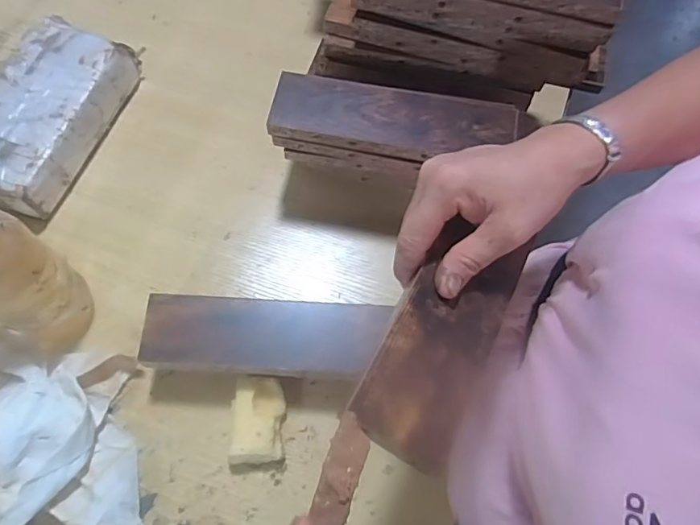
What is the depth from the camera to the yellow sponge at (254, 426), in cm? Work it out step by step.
Opposite edges: (259, 376), (254, 464)
True span across the view ≈ 7.9 cm
Apparent span = √((259 − 254)² + (464 − 376)²) = 88 px
Focal length ≈ 510 px
Depth = focal length × true span ÷ apparent span = 510 × 7.9 ÷ 88 = 45.8 cm
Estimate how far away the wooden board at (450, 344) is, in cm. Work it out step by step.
Opposite edges: (474, 227), (381, 447)
True span across the view ≈ 13.9 cm
Apparent span = √((474 − 381)² + (447 − 227)²) = 239 px
Depth = focal length × true span ÷ apparent span = 510 × 13.9 ÷ 239 = 29.7 cm
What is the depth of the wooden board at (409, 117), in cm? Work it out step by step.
Opposite edges: (272, 103), (517, 138)
True span across the view ≈ 22.2 cm
Apparent span = √((517 − 272)² + (138 − 103)²) = 247 px
Depth = focal length × true span ÷ apparent span = 510 × 22.2 ÷ 247 = 45.8 cm
